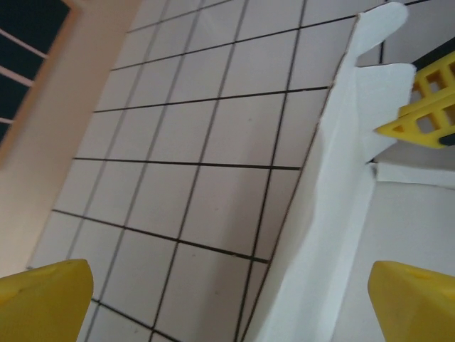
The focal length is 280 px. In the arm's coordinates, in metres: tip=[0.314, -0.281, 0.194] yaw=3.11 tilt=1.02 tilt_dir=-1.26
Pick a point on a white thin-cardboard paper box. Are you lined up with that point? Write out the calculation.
White thin-cardboard paper box: pixel (351, 219)
Where the gripper would land if lowered straight down: (330, 299)
Gap right in the picture ~ 0.028 m
Gap up in the picture ~ 0.062 m
Picture right, in the arm's axes = (cos(yaw), sin(yaw)) = (cos(3.11), sin(3.11)) = (-1.000, 0.032)
Picture up, in the arm's axes = (-sin(yaw), cos(yaw)) = (-0.032, -1.000)
Move = gap right * picture right + gap up * picture up = 0.028 * (-1.000, 0.032) + 0.062 * (-0.032, -1.000) = (-0.030, -0.061) m
Target = tip + move = (0.314, -0.281) + (-0.030, -0.061) = (0.284, -0.342) m
Distance to move = sqrt((-0.030)**2 + (-0.061)**2) = 0.068 m
Lined up (within 0.02 m)? 0.068 >= 0.02, so no
